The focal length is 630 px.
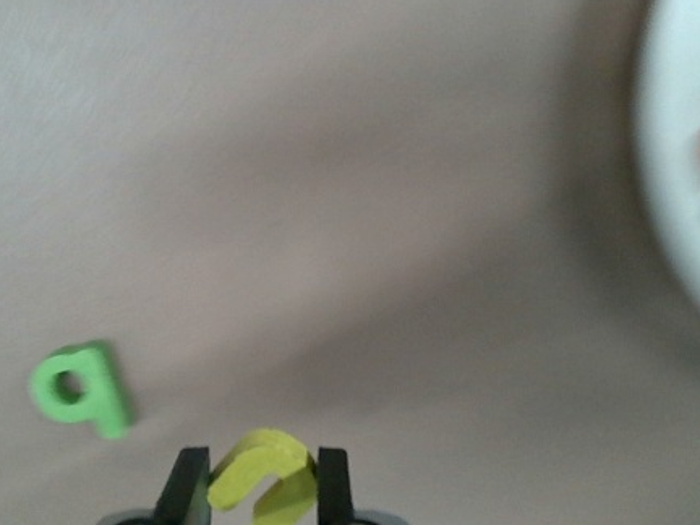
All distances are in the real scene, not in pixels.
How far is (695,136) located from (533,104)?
5.2 cm

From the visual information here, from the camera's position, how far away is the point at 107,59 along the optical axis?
179mm

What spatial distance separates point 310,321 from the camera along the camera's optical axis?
20.7 cm

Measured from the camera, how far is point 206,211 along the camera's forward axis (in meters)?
0.194

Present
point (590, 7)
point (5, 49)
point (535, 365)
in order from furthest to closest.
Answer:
point (535, 365)
point (590, 7)
point (5, 49)

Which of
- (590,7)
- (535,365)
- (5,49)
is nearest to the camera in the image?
(5,49)

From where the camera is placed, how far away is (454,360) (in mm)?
218

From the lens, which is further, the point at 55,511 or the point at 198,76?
the point at 55,511

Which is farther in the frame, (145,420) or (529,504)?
(529,504)

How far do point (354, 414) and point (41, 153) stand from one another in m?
0.132

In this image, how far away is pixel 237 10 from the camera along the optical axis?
0.593 feet

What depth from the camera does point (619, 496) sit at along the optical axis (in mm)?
242

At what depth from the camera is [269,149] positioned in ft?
0.630

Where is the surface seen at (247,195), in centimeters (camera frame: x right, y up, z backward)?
(-3.2, 2.1, -19.4)

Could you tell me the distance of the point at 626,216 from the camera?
0.213m

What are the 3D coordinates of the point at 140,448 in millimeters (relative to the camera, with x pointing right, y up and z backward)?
(-72, -63, -210)

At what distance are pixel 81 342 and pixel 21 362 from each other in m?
0.021

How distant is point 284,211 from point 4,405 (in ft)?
0.371

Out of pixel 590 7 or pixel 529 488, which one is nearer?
pixel 590 7

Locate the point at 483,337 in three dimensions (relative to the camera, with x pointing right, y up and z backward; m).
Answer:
(0.045, -0.026, -0.218)

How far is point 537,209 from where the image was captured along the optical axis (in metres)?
0.209

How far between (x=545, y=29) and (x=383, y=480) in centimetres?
16.0
